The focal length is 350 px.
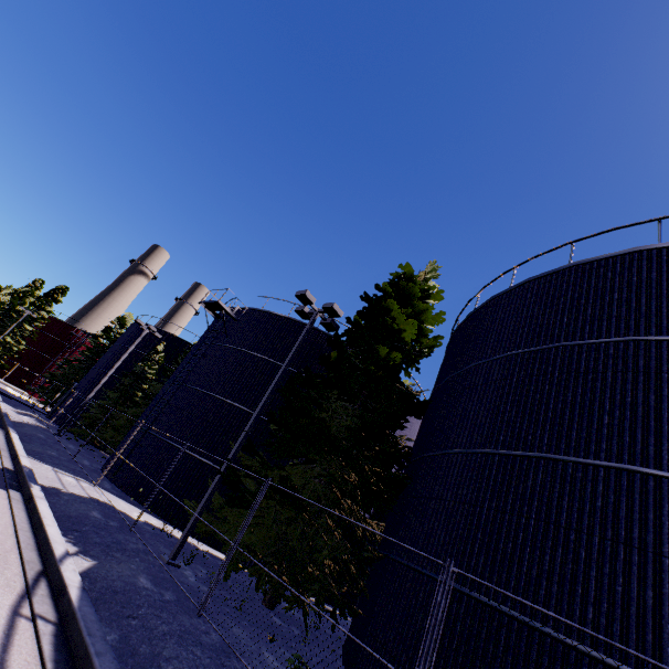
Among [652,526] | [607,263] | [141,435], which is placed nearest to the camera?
[652,526]

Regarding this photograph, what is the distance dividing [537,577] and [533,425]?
3171mm

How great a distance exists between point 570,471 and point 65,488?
1629cm

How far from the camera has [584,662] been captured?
5.59 m

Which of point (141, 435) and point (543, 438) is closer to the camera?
point (543, 438)

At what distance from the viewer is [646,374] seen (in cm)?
754

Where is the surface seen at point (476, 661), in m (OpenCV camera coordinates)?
(2.60, 6.01, 6.56)

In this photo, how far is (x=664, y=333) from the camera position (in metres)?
7.85

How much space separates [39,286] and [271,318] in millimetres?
64216

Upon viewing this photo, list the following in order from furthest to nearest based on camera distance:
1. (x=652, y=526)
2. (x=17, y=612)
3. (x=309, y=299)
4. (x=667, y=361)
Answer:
(x=309, y=299) > (x=667, y=361) > (x=652, y=526) > (x=17, y=612)

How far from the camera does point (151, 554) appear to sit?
1041cm

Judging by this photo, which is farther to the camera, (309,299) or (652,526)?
(309,299)

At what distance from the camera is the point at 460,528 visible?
8.41 meters

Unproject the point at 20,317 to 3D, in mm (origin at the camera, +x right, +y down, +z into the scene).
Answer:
(-51660, -2841, 57898)

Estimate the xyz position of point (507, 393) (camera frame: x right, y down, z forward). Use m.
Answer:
(4.73, 1.61, 9.71)

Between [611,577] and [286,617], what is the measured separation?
9.76m

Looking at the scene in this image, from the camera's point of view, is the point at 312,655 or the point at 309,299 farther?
the point at 309,299

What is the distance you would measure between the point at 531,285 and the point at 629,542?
25.2 feet

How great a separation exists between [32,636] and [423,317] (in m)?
14.8

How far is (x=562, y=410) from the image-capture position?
8.23m

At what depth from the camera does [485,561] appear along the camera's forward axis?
24.6 ft

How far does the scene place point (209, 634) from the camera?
24.1 feet

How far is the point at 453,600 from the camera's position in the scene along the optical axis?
7.54 meters
